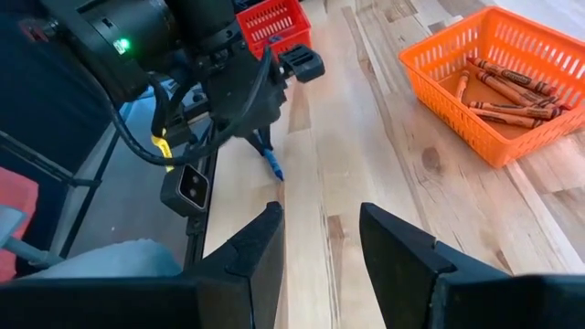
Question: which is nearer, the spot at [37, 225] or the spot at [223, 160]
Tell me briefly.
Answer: the spot at [223, 160]

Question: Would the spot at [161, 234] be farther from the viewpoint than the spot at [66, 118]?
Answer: No

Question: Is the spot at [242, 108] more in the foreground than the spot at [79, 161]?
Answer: Yes

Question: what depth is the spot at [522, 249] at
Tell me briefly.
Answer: Around 0.7 ft.

